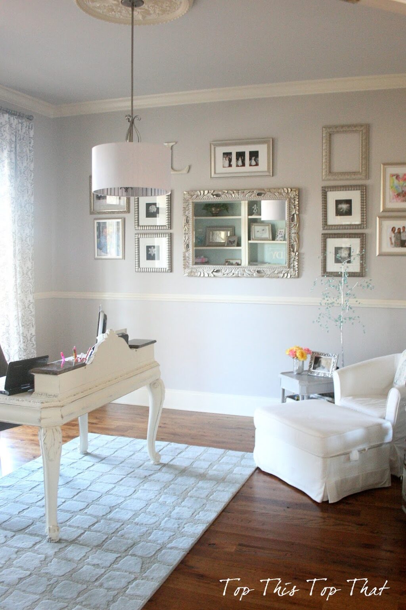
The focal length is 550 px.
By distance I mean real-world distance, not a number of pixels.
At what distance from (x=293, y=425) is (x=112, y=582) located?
1443mm

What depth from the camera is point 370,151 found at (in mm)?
4547

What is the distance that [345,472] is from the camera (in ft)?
10.7

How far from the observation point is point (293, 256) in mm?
4750

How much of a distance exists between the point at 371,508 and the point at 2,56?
3.96 m

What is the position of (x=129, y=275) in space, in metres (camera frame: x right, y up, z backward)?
(-0.72, 0.29, -5.33)

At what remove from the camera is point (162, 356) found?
529cm

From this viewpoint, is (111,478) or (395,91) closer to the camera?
(111,478)

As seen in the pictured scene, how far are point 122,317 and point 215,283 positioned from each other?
3.39ft

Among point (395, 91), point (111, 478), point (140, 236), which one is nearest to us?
point (111, 478)

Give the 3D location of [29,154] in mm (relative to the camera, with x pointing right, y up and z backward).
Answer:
(-1576, 1367, -4992)

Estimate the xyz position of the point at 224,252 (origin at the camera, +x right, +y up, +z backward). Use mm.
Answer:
(191, 477, -4953)

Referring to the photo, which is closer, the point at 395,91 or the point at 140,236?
the point at 395,91

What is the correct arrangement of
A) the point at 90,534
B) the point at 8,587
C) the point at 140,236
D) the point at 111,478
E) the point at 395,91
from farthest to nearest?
the point at 140,236 > the point at 395,91 > the point at 111,478 > the point at 90,534 > the point at 8,587

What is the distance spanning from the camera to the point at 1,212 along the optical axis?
475cm

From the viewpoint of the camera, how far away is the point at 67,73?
4418 mm

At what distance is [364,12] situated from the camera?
10.7 ft

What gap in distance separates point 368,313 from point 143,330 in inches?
82.6

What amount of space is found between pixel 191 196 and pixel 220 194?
0.28 metres

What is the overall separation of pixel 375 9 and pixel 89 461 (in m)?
3.40

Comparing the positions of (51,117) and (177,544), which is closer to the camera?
(177,544)

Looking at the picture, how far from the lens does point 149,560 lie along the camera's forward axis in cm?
259

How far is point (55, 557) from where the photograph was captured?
8.58 ft
